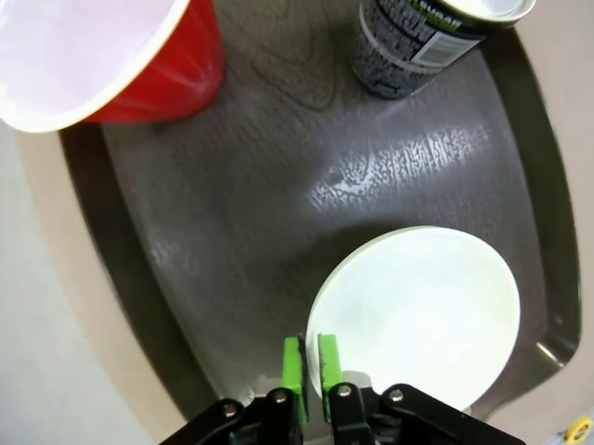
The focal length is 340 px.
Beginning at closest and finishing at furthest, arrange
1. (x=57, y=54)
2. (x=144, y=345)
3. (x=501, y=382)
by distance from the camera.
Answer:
(x=57, y=54), (x=144, y=345), (x=501, y=382)

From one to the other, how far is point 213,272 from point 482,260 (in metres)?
0.149

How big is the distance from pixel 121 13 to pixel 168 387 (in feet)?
0.710

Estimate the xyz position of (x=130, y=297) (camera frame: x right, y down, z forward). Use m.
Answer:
(-0.101, 0.042, 0.184)

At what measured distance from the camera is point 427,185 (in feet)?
0.623

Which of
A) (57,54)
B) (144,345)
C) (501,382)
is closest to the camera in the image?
(57,54)

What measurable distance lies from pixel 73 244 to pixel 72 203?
0.029 meters

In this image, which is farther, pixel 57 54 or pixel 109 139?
pixel 109 139

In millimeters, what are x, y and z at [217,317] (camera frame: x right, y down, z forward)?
(-50, 57, 204)

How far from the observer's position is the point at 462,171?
0.618ft

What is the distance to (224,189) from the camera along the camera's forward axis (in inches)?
7.56

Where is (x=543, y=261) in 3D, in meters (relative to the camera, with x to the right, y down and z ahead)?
(0.177, 0.025, 0.195)

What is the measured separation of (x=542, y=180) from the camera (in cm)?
17.7

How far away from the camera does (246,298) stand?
201 mm

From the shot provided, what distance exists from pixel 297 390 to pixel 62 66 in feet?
0.518

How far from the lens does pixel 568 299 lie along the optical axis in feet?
0.600

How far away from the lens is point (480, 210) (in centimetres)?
19.2

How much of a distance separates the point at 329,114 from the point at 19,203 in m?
0.243

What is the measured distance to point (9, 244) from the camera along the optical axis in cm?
20.5

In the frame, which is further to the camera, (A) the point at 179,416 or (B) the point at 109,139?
(A) the point at 179,416

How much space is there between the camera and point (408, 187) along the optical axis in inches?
7.49

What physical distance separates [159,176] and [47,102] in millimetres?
101

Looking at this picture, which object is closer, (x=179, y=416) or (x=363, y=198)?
(x=363, y=198)
